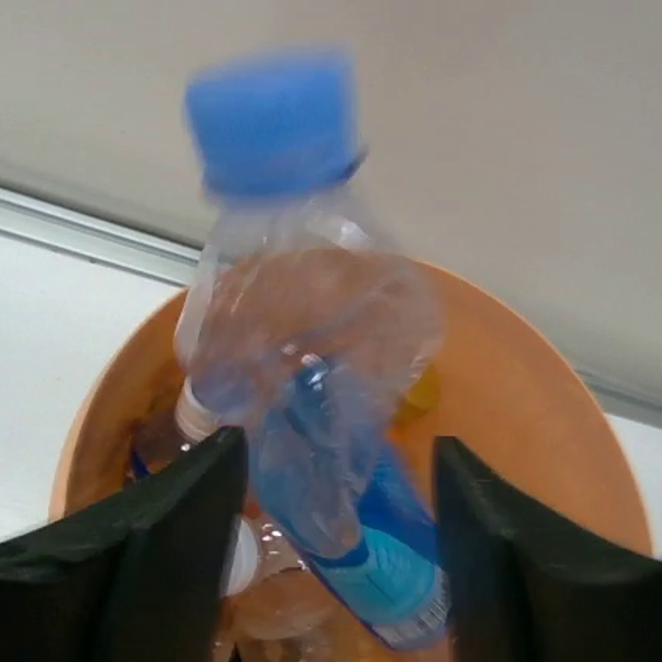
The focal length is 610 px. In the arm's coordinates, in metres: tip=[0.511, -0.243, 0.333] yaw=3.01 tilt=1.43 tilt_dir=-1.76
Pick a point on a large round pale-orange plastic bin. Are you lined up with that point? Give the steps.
Large round pale-orange plastic bin: pixel (539, 422)
Spot straight below the gripper: (288, 498)
Offset right in the picture ≈ 0.140 m
Offset up in the picture ≈ 0.077 m
Picture right, in the arm's axes = (cos(yaw), sin(yaw)) = (cos(3.01), sin(3.01)) = (-0.991, 0.131)
Picture up, in the arm's axes = (-sin(yaw), cos(yaw)) = (-0.131, -0.991)
Move = offset right · picture right + offset up · picture up = 0.140 · (-0.991, 0.131) + 0.077 · (-0.131, -0.991) = (-0.149, -0.058) m
New position = tip + move = (0.511, -0.243) + (-0.149, -0.058) = (0.362, -0.301) m
Distance to move = √((-0.149)² + (-0.058)²) = 0.160 m
Lined up (within 0.02 m)? 0.160 ≥ 0.02, so no
